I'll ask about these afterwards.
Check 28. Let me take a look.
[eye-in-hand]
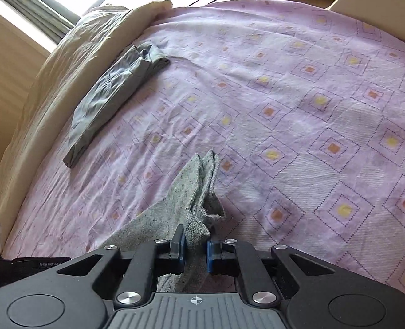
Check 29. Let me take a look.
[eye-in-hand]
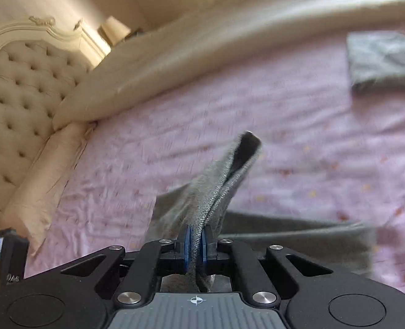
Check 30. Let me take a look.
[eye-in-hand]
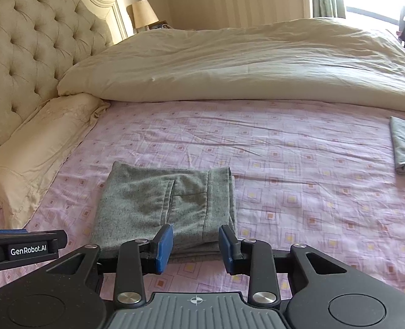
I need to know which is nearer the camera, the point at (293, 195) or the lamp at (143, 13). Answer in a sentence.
Between the point at (293, 195) and the lamp at (143, 13), the one more in the foreground is the point at (293, 195).

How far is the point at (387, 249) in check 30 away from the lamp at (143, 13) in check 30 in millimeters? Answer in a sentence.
The lamp at (143, 13) in check 30 lies at a distance from the point at (387, 249) in check 30 of about 2010 mm.

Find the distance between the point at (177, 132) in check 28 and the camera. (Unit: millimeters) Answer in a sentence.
The distance between the lens and the point at (177, 132) in check 28 is 315 mm.

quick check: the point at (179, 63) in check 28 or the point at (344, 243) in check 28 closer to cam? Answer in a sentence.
Out of the point at (179, 63) in check 28 and the point at (344, 243) in check 28, closest to the camera is the point at (344, 243) in check 28.

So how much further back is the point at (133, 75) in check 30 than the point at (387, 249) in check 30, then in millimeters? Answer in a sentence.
The point at (133, 75) in check 30 sits deeper in the scene than the point at (387, 249) in check 30, by 565 mm.

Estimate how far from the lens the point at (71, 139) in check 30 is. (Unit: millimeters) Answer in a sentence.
The distance from the camera to the point at (71, 139) in check 30 is 747 mm.

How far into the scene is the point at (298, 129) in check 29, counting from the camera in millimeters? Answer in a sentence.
Measured from the camera, the point at (298, 129) in check 29 is 393 mm away.

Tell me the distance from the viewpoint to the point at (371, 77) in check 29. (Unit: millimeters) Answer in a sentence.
The range from the camera to the point at (371, 77) in check 29 is 336 mm.

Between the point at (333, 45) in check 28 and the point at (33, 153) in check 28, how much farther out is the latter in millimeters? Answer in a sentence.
The depth of the point at (33, 153) in check 28 exceeds that of the point at (333, 45) in check 28 by 449 mm.

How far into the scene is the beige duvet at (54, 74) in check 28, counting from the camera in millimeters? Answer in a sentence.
The beige duvet at (54, 74) in check 28 sits 928 mm from the camera.

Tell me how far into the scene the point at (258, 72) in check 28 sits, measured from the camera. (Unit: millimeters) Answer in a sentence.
The camera is separated from the point at (258, 72) in check 28 by 283 mm.

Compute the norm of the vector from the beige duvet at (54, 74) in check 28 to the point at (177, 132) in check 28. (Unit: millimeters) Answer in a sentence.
The distance from the beige duvet at (54, 74) in check 28 to the point at (177, 132) in check 28 is 1026 mm.

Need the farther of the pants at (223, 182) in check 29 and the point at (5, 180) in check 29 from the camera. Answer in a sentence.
When the pants at (223, 182) in check 29 and the point at (5, 180) in check 29 are compared by camera distance, the farther is the point at (5, 180) in check 29.

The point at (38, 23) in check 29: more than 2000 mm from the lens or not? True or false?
false

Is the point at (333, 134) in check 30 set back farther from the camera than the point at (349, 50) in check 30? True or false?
false

